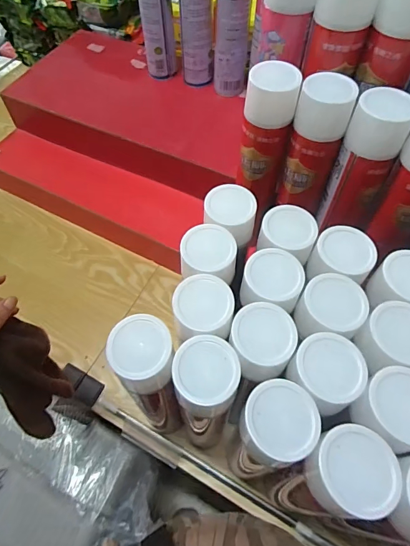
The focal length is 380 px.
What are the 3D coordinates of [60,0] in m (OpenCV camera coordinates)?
(-0.393, -0.741, 0.920)

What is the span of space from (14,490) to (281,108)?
2.785ft

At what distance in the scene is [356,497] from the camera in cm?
33.1

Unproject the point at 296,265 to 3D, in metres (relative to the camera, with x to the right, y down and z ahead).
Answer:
(0.097, -0.012, 0.418)

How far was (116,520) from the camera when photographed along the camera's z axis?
803mm

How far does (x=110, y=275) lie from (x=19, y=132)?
43.4 centimetres

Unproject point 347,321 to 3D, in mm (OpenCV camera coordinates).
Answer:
(138, 43, 391)

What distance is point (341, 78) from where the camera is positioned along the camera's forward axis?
42.6cm

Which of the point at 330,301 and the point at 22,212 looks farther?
the point at 22,212

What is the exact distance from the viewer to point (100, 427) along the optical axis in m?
0.859

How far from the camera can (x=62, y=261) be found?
0.845 metres

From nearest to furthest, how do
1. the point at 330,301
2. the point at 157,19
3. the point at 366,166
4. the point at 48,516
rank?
the point at 330,301 → the point at 366,166 → the point at 157,19 → the point at 48,516

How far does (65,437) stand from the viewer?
0.836m

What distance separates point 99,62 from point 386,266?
2.721 feet

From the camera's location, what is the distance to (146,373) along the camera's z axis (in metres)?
0.369

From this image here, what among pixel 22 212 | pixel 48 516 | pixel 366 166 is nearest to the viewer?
pixel 366 166

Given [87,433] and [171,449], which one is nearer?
[171,449]

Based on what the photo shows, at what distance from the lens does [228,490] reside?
0.632 m

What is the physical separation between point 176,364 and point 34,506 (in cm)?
62.7

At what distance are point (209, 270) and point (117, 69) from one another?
2.287ft

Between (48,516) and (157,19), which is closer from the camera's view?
(157,19)

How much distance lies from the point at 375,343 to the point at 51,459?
702 millimetres

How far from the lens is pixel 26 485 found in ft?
2.631
